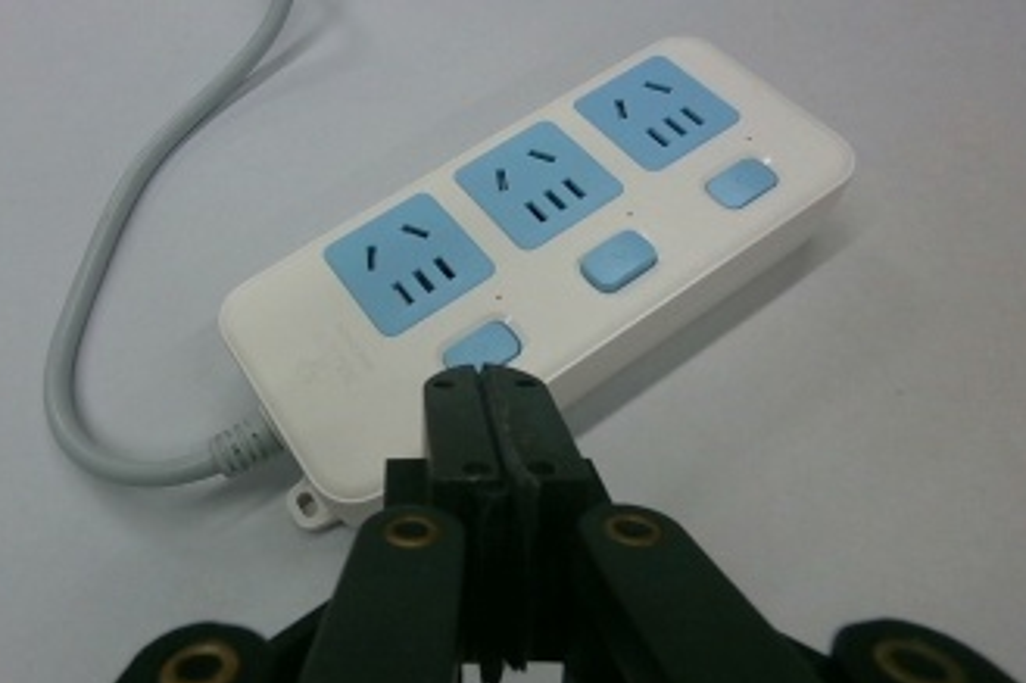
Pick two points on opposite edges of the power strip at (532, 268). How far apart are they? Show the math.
Actual size ≈ 16.7 cm
Endpoints: (271, 421), (802, 111)
Apparent size = √((802 − 271)² + (421 − 111)²) = 615 px
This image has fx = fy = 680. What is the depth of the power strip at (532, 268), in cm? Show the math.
Depth = focal length × actual size ÷ apparent size = 680 × 16.7 ÷ 615 = 18.5 cm
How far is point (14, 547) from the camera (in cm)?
18.3
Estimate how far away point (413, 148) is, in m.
0.235
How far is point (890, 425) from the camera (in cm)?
17.7
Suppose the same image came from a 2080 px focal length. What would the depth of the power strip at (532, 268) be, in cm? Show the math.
Depth = focal length × actual size ÷ apparent size = 2080 × 16.7 ÷ 615 = 56.5 cm
